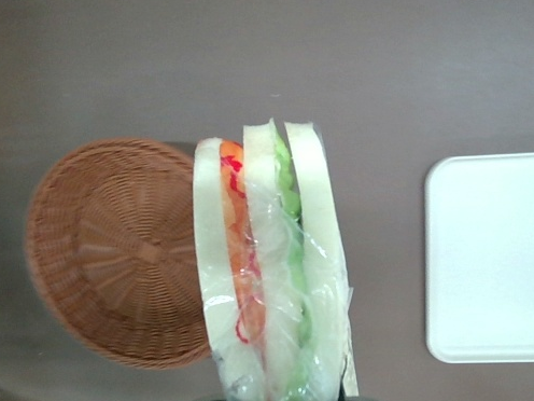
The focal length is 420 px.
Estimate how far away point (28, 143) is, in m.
0.54
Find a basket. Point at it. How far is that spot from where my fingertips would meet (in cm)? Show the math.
Where the fingertips would meet: at (293, 375), depth ≈ 16.3 cm
Basket: at (110, 244), depth ≈ 54.9 cm
Forward = object depth − fingertip depth = 54.9 − 16.3 = 38.6 cm
Right of the fingertips ≈ -27.1 cm
Down from the fingertips ≈ -4.9 cm
Straight-line distance = √(forward² + right² + down²) = √(38.6² + (-27.1)² + (-4.9)²) = 47.4 cm
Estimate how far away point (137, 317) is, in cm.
56.9
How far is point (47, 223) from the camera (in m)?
0.52
